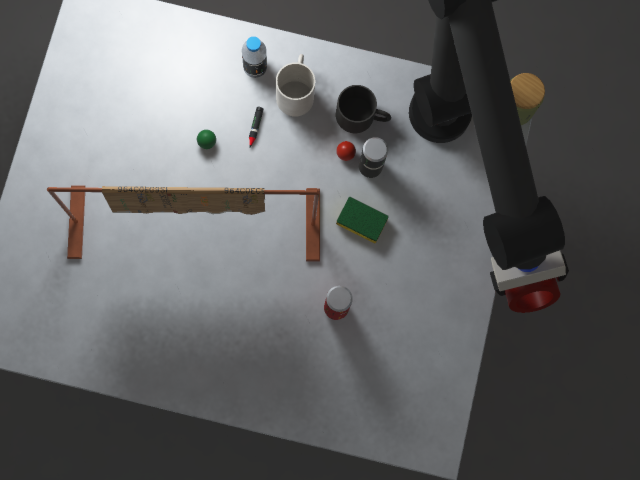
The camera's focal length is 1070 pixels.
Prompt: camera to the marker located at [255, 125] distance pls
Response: Around 2.34 m

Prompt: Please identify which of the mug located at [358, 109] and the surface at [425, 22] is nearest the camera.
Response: The mug located at [358, 109]

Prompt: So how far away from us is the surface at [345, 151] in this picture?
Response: Around 2.31 m

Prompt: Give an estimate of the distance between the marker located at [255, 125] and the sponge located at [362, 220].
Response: Around 0.32 m

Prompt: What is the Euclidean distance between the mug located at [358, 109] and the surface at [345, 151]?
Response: Around 0.12 m

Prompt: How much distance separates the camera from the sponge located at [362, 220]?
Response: Around 2.29 m

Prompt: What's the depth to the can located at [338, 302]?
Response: Around 2.15 m

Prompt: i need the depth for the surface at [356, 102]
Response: Around 2.37 m

